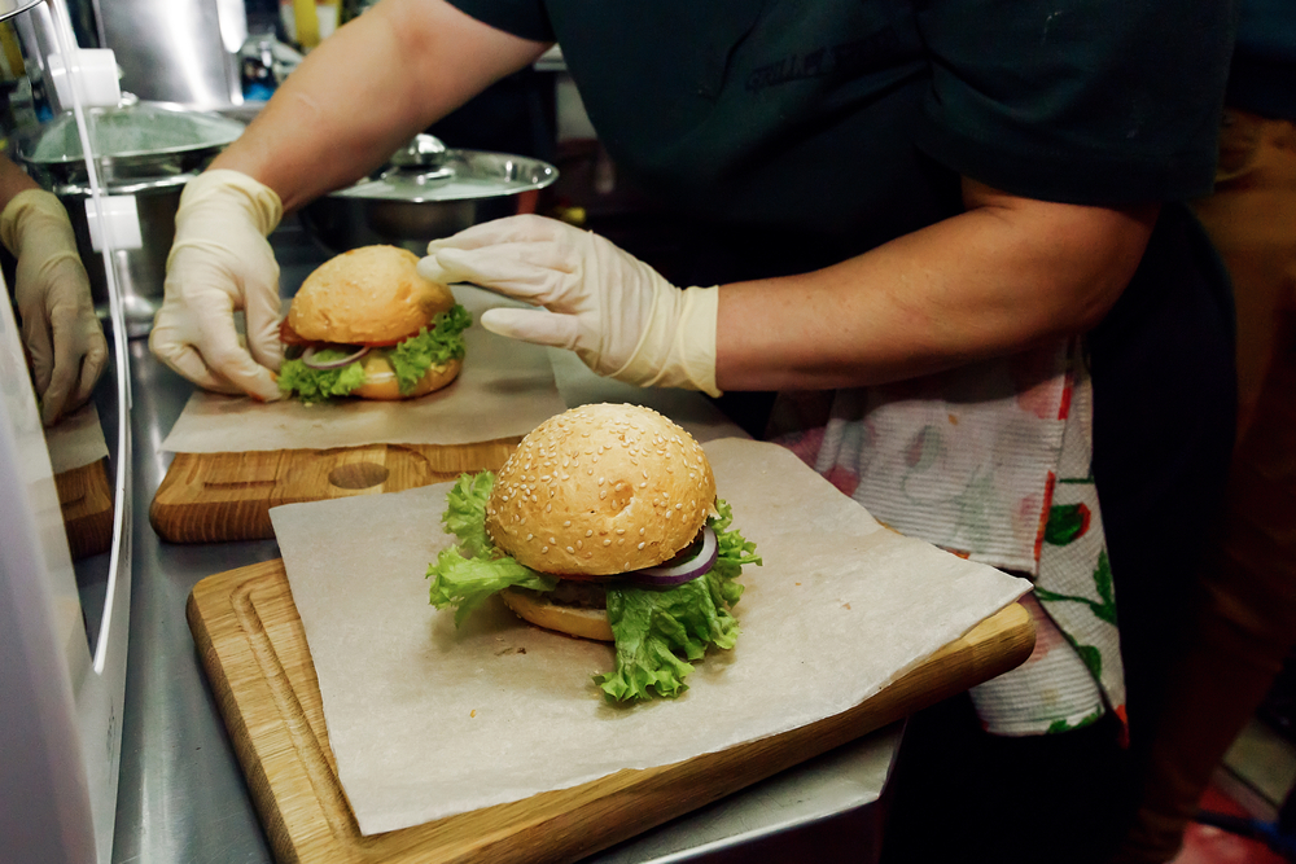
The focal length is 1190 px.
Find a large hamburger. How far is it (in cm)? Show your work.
Location: (601, 544)
Opposite edges: (459, 482), (736, 601)
Apparent span = sqrt((736 - 459)^2 + (601 - 482)^2) = 301 px
Actual span ≈ 15.4 cm
Depth = focal length * actual span / apparent span = 1190 * 15.4 / 301 = 60.9 cm
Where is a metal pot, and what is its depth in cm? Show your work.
Location: (425, 197)
Opposite edges: (303, 223), (555, 169)
Apparent span = sqrt((555 - 303)^2 + (223 - 169)^2) = 258 px
Actual span ≈ 21.7 cm
Depth = focal length * actual span / apparent span = 1190 * 21.7 / 258 = 100.1 cm
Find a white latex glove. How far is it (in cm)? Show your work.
Location: (585, 301)
Opposite edges: (434, 241), (714, 355)
Apparent span = sqrt((714 - 434)^2 + (355 - 241)^2) = 302 px
Actual span ≈ 19.2 cm
Depth = focal length * actual span / apparent span = 1190 * 19.2 / 302 = 75.7 cm
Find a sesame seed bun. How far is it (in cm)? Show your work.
Location: (600, 492)
Opposite edges: (486, 516), (709, 472)
Apparent span = sqrt((709 - 486)^2 + (516 - 472)^2) = 227 px
Actual span ≈ 11.6 cm
Depth = focal length * actual span / apparent span = 1190 * 11.6 / 227 = 60.8 cm
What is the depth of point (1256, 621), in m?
1.004
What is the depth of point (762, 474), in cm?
74.5
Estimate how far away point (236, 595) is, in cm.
61.8
